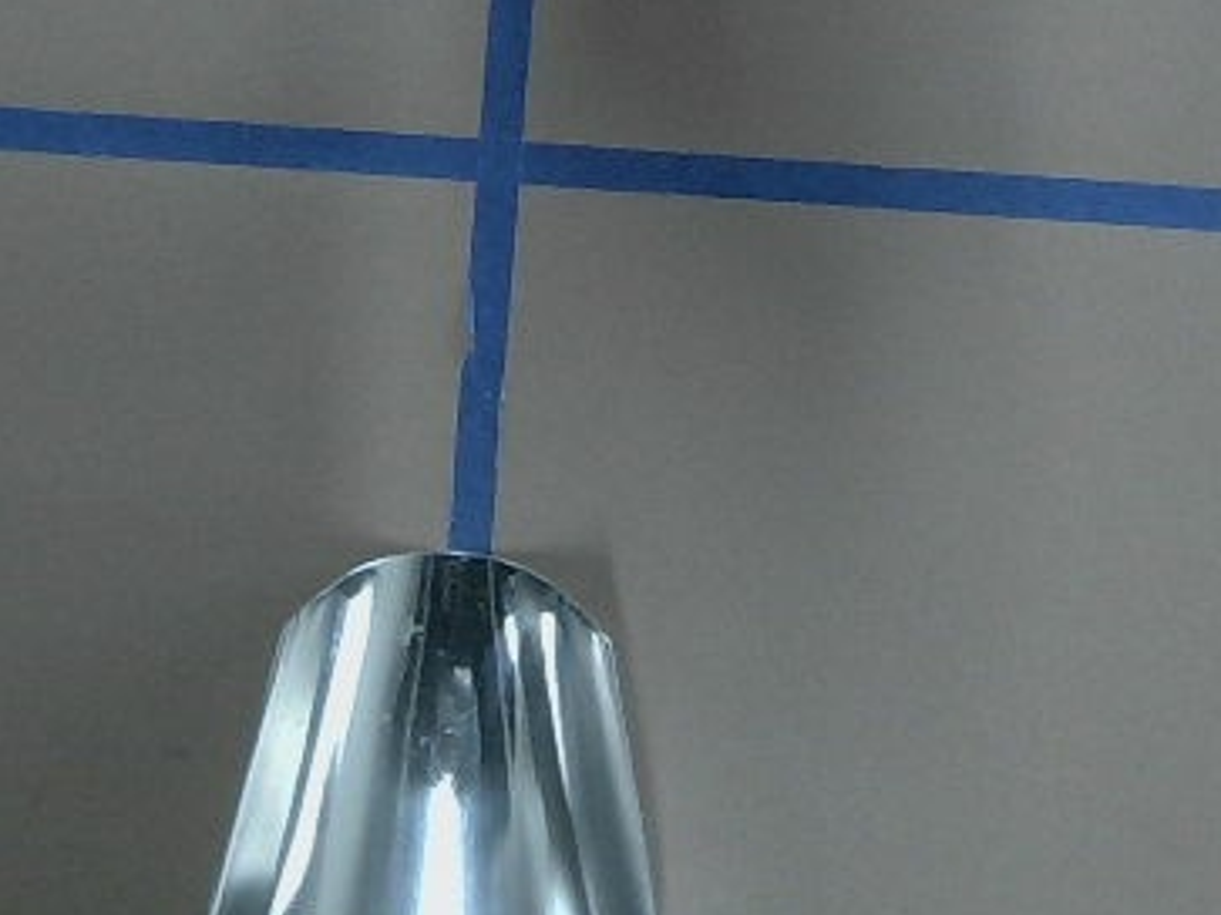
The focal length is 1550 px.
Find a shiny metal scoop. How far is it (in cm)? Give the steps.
Location: (438, 866)
Opposite edges: (240, 807), (637, 807)
Size in pixels = 637 - 240 = 397 px
Actual size ≈ 8.5 cm
Depth = focal length × actual size / size in pixels = 1550 × 8.5 / 397 = 33.2 cm
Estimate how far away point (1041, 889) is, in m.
0.350
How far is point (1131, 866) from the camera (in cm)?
35.1
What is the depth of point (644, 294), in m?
0.357
